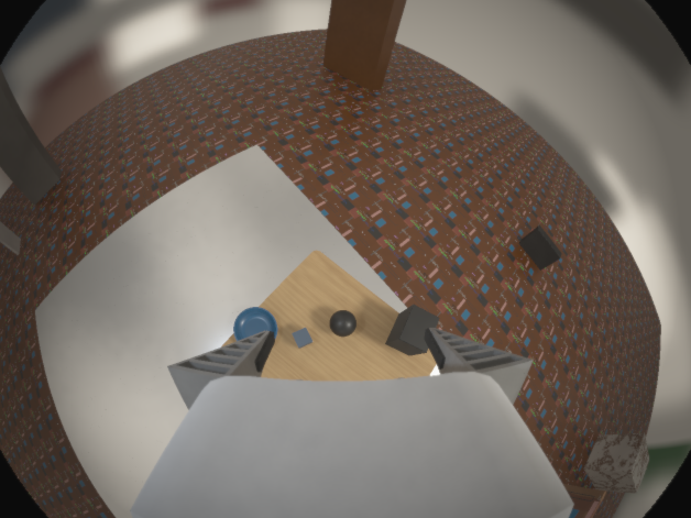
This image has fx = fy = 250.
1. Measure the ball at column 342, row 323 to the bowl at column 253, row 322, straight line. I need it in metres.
0.169 metres
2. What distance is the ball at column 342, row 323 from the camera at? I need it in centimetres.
41.1 centimetres
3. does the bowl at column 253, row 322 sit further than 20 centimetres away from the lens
yes
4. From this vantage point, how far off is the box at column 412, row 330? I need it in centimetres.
39.2 centimetres
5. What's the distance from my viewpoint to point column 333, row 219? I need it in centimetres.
138.4 centimetres
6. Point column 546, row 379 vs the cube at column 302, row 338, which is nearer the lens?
the cube at column 302, row 338
